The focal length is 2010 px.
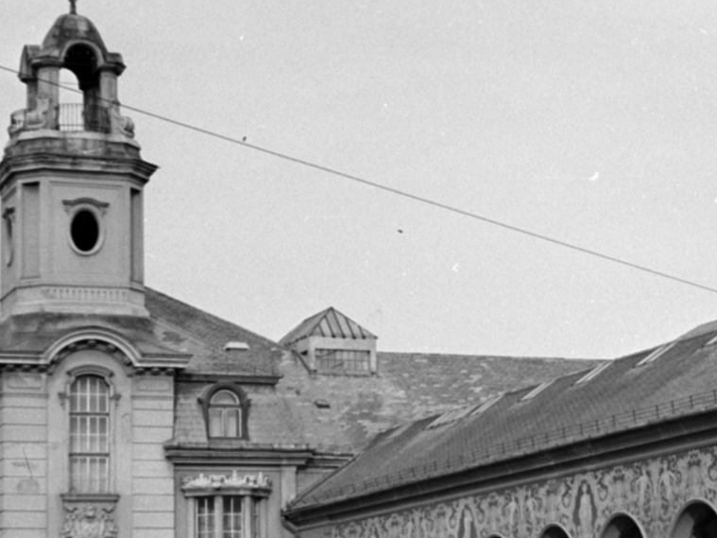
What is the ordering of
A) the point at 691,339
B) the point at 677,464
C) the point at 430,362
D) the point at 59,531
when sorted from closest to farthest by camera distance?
1. the point at 677,464
2. the point at 691,339
3. the point at 59,531
4. the point at 430,362

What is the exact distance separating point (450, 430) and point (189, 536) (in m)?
8.84

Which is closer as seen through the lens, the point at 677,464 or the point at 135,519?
the point at 677,464

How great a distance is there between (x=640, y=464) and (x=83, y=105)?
1022 inches

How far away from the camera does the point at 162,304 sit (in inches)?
2687

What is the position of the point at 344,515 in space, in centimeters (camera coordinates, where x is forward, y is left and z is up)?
(6081, 43, -745)

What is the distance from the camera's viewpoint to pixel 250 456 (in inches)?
2503

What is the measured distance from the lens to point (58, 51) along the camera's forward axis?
6214 cm

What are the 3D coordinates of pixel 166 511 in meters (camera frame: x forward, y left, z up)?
(61.76, 5.83, -7.40)

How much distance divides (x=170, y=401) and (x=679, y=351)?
1876cm

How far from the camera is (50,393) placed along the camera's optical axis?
198 ft

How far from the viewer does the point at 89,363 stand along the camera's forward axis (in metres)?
61.1

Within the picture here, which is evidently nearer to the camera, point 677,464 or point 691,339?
point 677,464

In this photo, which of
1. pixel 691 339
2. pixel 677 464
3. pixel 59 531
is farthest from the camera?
pixel 59 531

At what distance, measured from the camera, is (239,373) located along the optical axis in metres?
64.4

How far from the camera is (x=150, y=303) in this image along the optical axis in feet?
223

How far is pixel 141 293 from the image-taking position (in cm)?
6333

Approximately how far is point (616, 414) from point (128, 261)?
70.9 feet

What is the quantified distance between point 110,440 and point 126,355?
2582 mm

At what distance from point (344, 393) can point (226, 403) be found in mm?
6453

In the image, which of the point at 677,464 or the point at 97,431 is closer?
the point at 677,464

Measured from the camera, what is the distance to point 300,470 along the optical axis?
214 ft

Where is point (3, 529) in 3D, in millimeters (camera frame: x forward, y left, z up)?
(59285, 10298, -7587)
